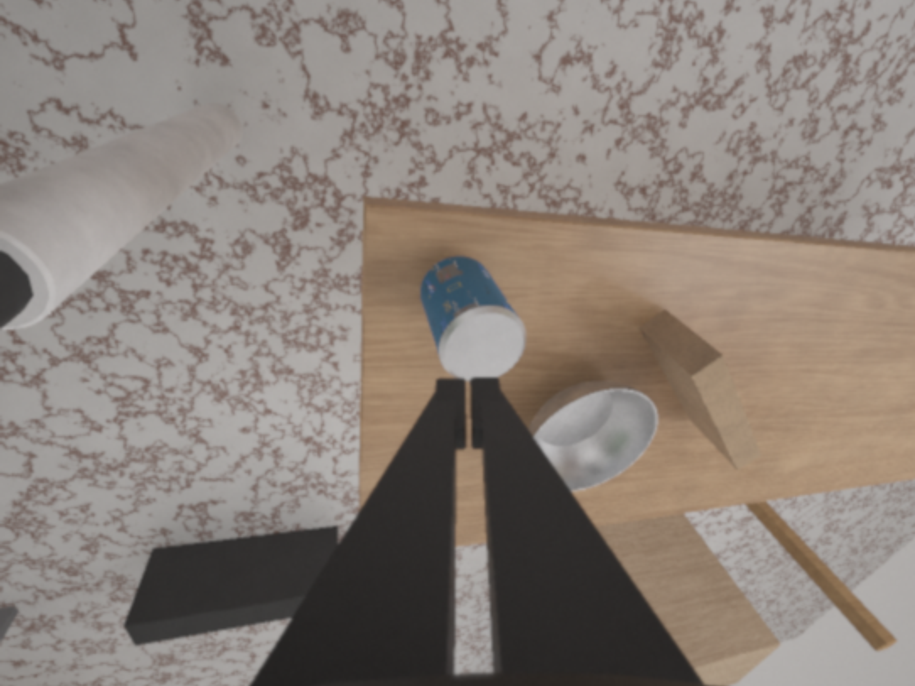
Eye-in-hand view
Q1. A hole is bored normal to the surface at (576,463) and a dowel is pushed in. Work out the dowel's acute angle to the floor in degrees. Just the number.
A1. 37

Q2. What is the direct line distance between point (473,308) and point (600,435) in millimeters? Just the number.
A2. 367

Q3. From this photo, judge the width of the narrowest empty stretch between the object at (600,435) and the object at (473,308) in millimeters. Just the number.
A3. 136

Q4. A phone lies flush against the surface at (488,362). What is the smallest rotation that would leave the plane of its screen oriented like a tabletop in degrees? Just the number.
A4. 0

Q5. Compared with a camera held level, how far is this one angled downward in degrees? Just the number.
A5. 54

